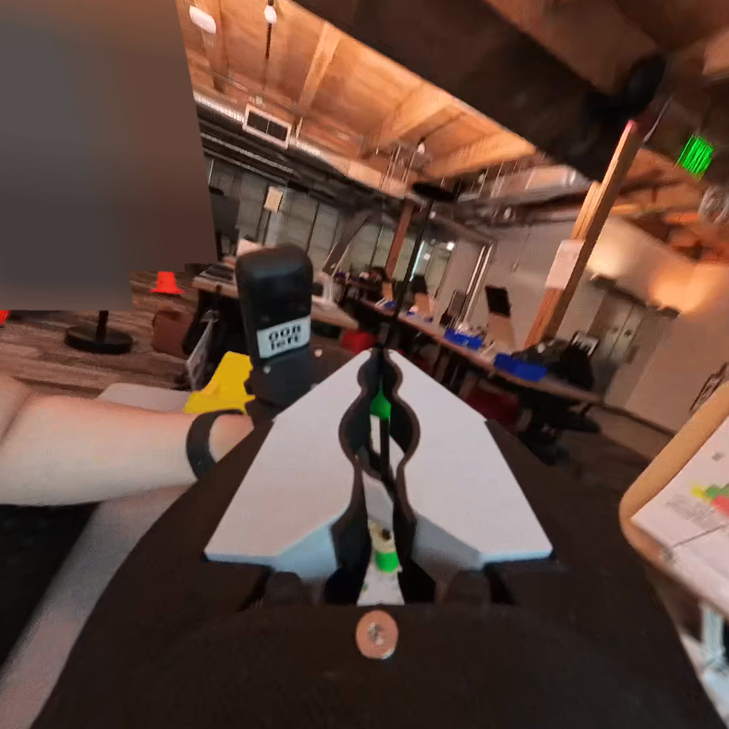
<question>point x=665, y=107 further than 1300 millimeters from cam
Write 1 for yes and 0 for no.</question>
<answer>1</answer>
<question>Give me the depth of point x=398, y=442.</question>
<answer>Around 10.7 centimeters.</answer>
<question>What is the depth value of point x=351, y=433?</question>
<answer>Close to 9.9 centimeters.</answer>
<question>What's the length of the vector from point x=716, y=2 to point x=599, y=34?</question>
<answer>Close to 68.3 centimeters.</answer>
